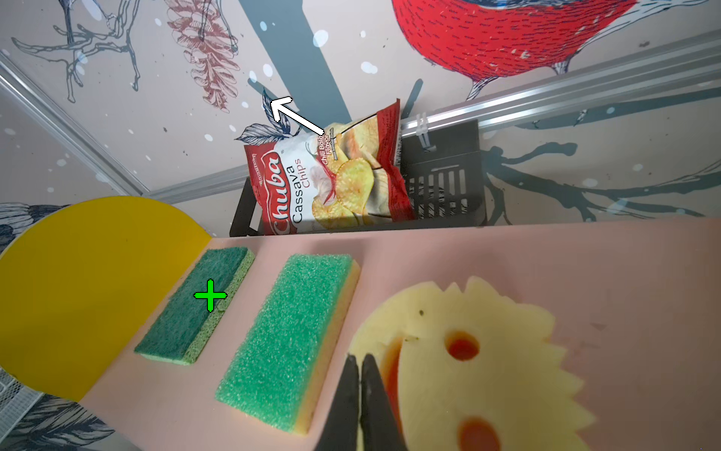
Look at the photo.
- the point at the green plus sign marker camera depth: 24.8 centimeters
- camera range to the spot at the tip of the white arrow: 43.7 centimeters
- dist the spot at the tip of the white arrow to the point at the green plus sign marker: 32.2 centimeters
